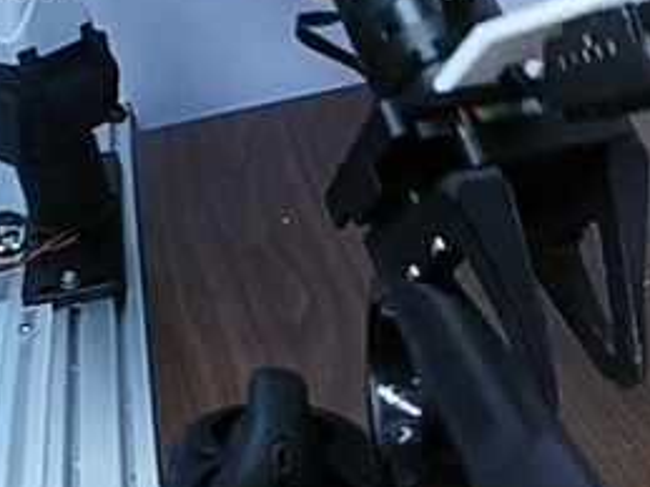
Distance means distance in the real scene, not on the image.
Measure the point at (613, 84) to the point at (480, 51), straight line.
About 0.050 meters.
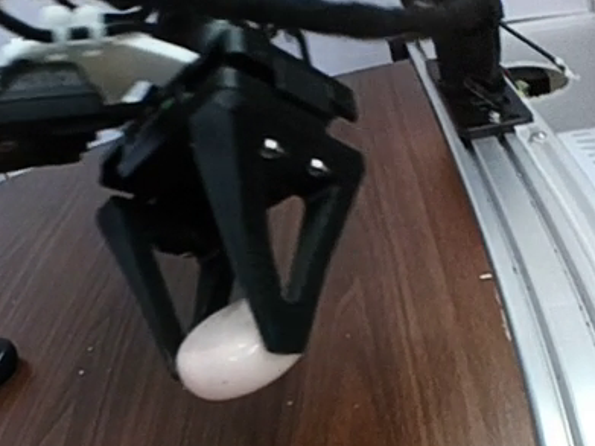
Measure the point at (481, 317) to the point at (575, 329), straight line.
About 0.053 meters.
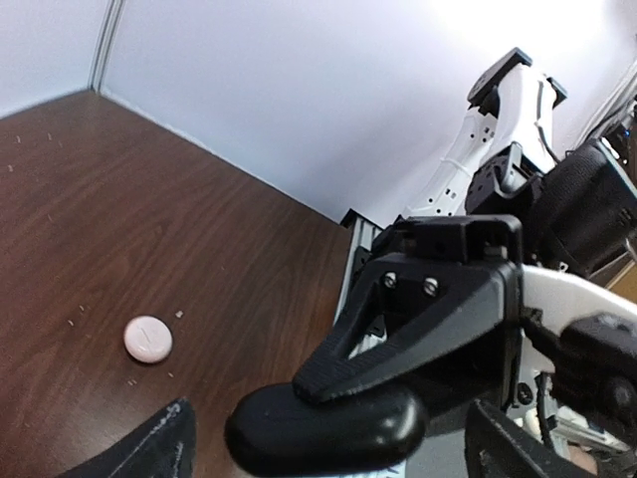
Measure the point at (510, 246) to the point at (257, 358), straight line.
About 0.312 meters.
